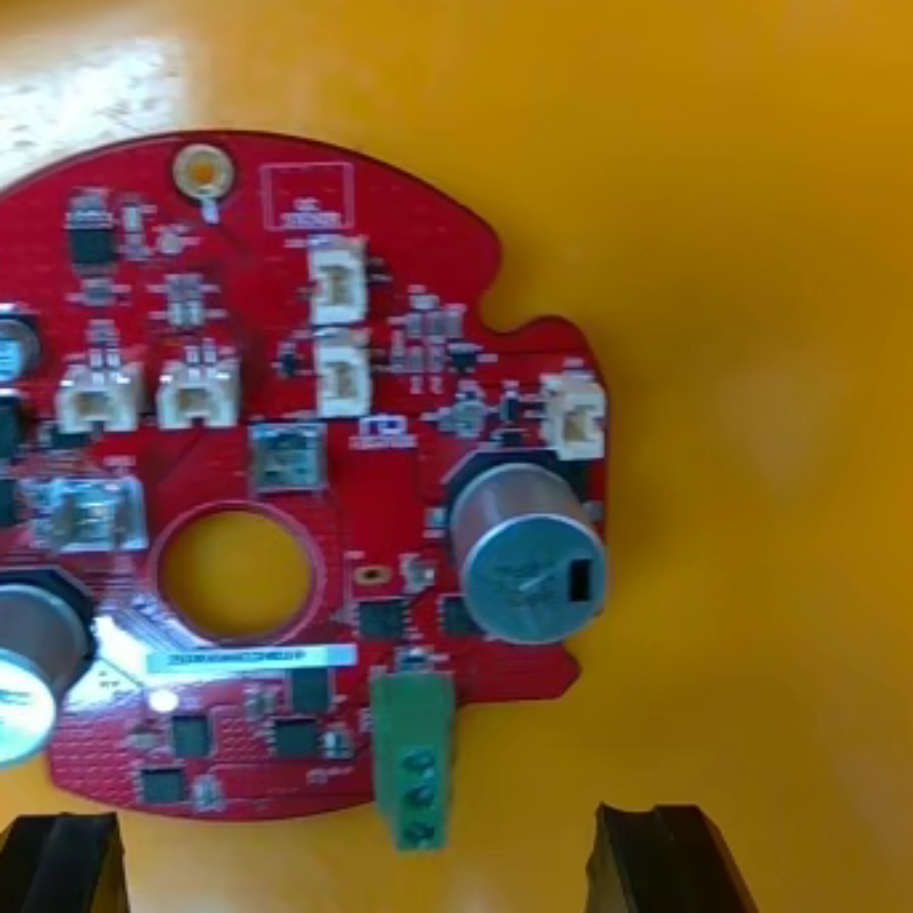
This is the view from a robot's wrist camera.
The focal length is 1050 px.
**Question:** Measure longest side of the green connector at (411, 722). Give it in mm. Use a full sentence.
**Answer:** The actual length of the green connector at (411, 722) is close to 20 millimeters.

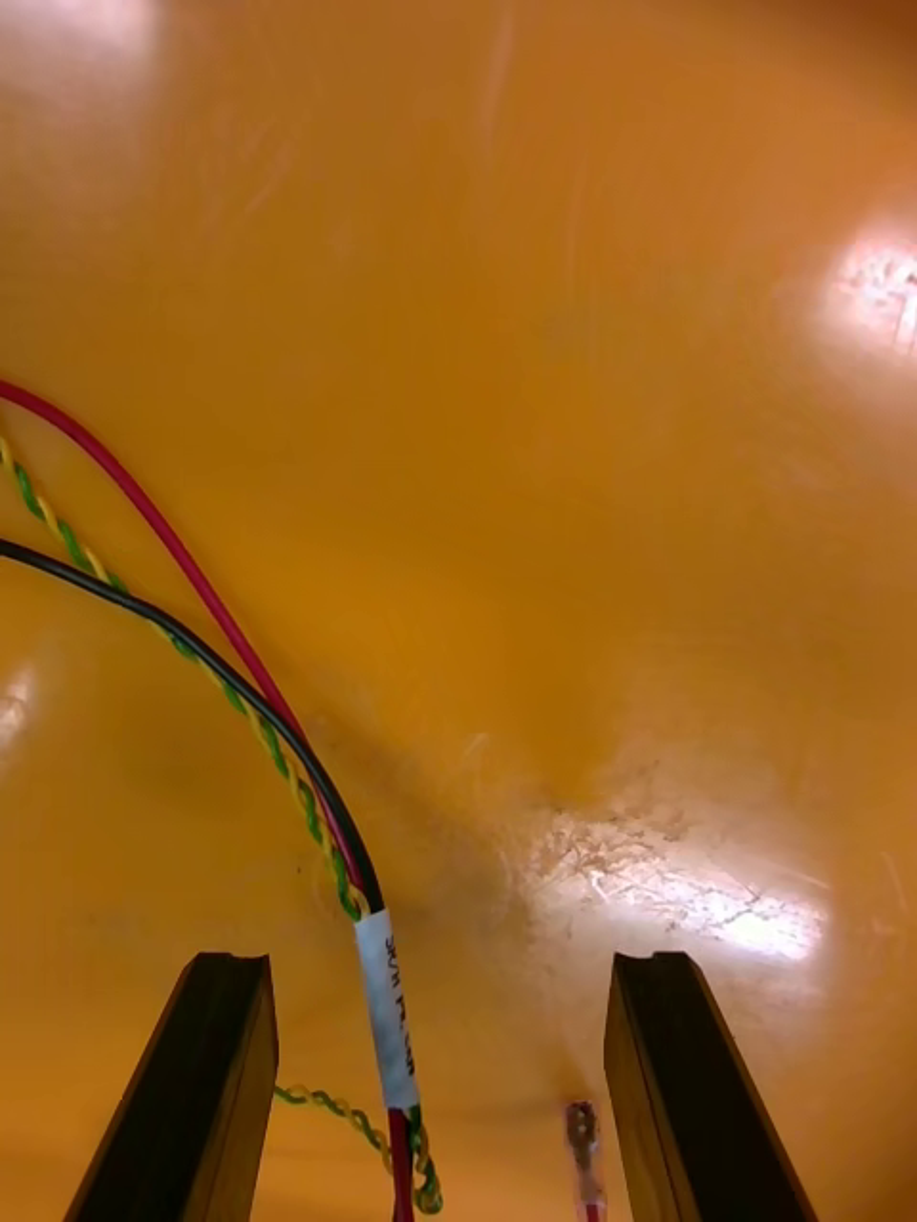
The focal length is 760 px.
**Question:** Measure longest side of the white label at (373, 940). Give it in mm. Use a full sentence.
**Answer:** The actual length of the white label at (373, 940) is close to 24 millimeters.

